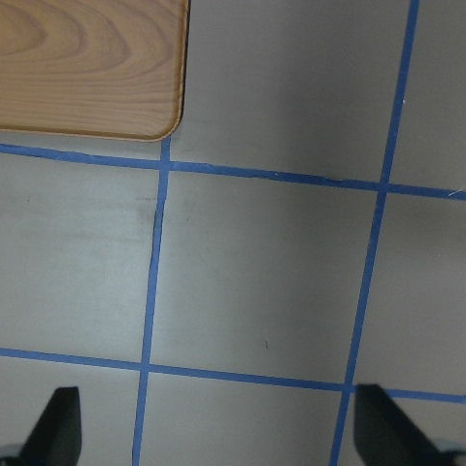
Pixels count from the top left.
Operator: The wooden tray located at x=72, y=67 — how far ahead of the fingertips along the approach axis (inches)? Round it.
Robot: About 13 inches
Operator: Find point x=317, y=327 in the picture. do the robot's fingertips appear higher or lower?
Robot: Lower
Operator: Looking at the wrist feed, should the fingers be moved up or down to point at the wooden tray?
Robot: Up
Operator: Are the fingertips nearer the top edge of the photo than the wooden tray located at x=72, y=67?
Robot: No
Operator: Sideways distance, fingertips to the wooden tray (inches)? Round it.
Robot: Left 5 inches
